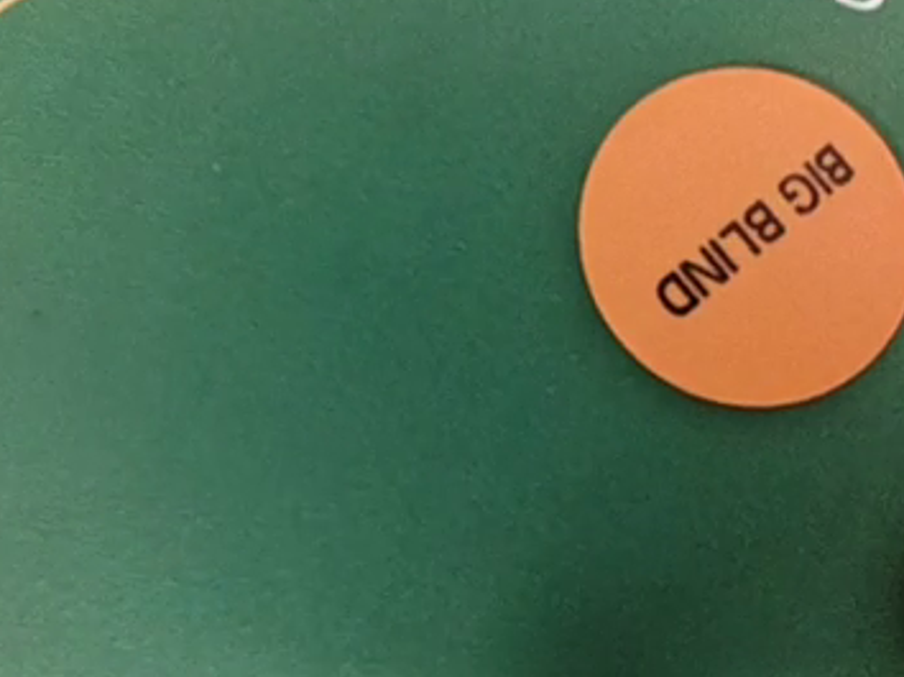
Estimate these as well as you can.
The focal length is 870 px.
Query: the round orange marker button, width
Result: About 1.9 inches.
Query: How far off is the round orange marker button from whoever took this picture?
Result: About 4.6 inches.
